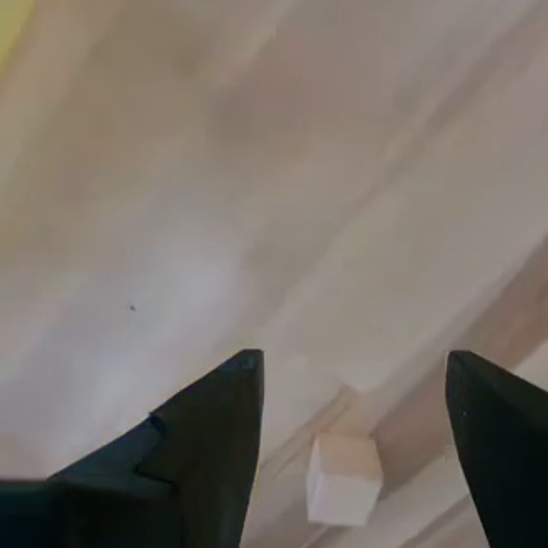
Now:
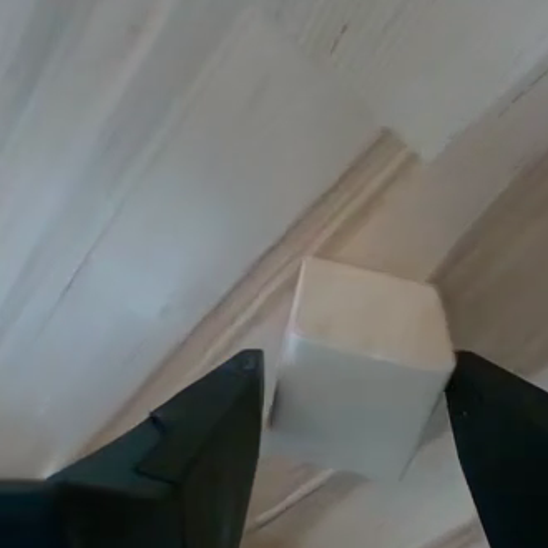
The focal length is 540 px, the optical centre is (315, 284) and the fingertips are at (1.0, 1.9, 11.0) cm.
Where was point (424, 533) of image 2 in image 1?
[392, 545]
